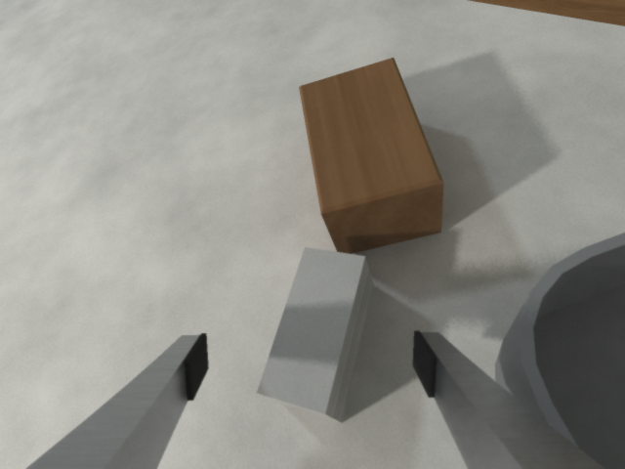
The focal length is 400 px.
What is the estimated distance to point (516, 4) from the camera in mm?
1267

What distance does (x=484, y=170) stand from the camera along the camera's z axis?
0.629 ft

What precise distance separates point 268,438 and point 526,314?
4.21 inches

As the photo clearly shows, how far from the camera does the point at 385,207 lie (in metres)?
0.16

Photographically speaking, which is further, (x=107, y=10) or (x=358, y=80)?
(x=107, y=10)

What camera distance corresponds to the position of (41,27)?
40.3 centimetres

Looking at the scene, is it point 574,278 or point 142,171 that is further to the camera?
point 142,171

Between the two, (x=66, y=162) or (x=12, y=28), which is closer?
(x=66, y=162)

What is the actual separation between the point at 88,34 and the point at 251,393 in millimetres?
372

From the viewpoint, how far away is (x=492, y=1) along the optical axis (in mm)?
1302

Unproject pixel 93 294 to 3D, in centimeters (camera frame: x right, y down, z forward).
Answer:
(-11.8, 3.2, 21.4)

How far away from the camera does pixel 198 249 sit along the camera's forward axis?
21.1 centimetres

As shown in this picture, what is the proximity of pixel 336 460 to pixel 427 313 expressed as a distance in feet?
0.22

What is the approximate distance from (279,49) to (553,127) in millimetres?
184

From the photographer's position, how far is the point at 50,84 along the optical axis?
1.116ft

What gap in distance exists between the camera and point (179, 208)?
0.23 metres

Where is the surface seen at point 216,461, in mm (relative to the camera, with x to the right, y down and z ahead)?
(-38, 89, 156)

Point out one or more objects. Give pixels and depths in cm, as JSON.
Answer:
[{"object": "block", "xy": [319, 334], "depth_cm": 14.1}]
